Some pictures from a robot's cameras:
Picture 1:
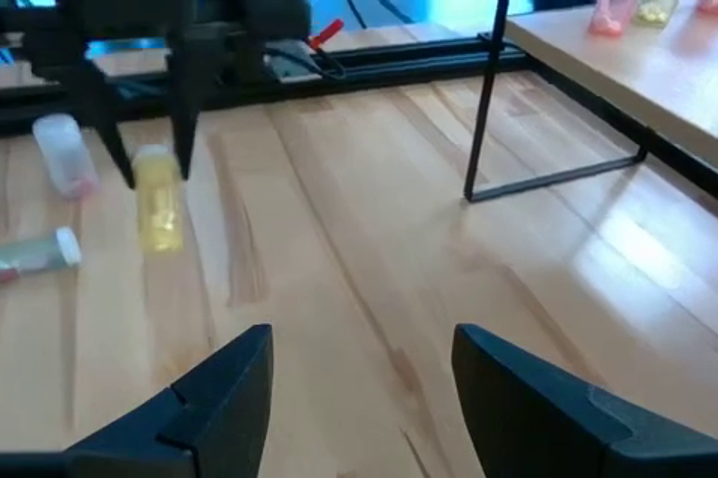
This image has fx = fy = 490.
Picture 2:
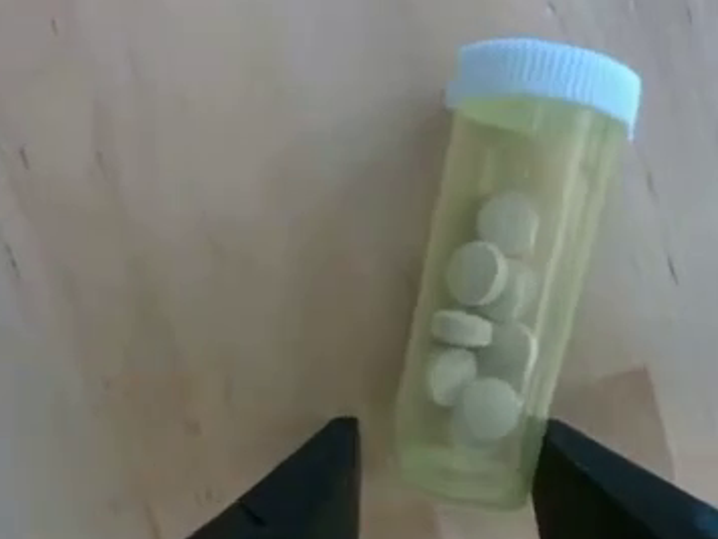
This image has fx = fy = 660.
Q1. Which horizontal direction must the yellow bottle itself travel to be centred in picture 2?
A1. Left.

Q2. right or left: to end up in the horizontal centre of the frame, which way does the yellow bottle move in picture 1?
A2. Right.

